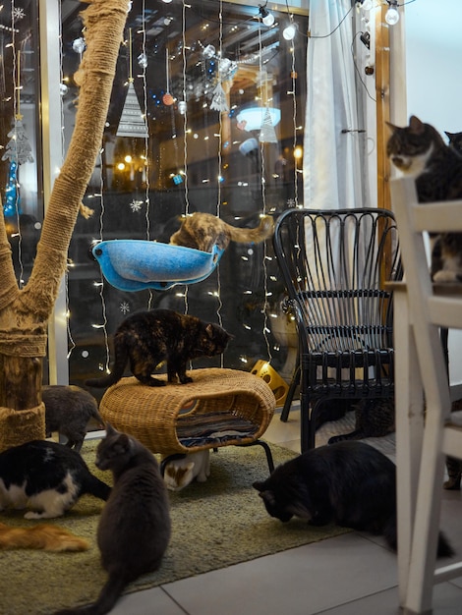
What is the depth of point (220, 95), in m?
3.740
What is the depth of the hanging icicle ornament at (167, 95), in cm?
360.9
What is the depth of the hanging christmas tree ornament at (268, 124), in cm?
391.8
